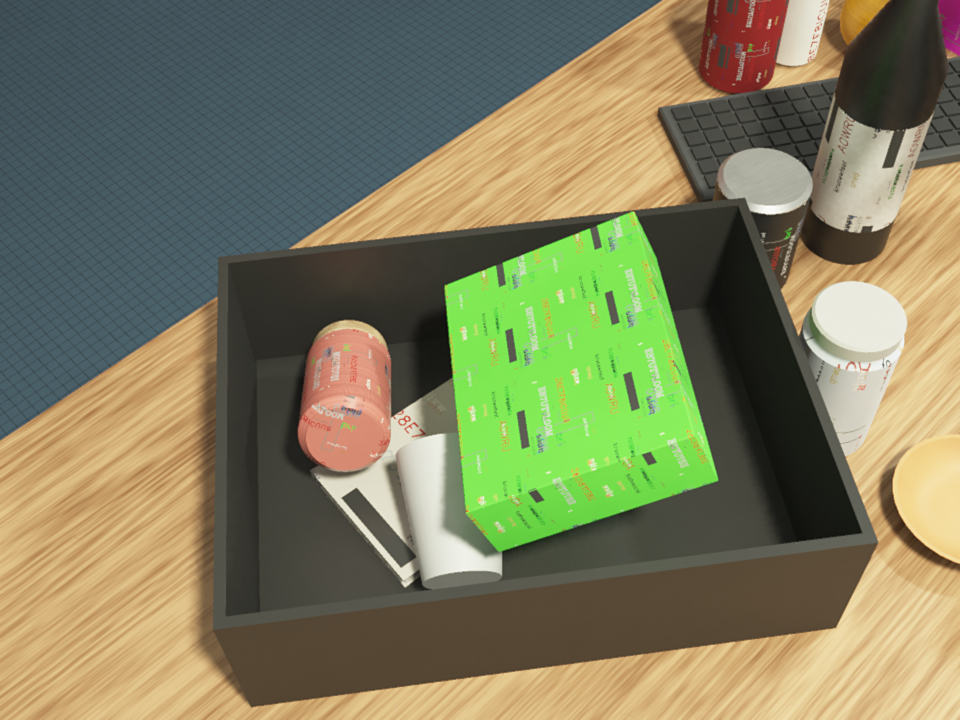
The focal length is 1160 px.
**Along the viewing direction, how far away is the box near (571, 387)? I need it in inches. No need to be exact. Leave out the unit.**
29

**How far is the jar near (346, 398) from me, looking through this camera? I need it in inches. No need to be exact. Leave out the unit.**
31

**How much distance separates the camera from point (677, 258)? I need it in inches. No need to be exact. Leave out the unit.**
36

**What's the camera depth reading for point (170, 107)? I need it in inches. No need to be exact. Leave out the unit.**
96

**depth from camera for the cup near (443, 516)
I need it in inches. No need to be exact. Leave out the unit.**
31

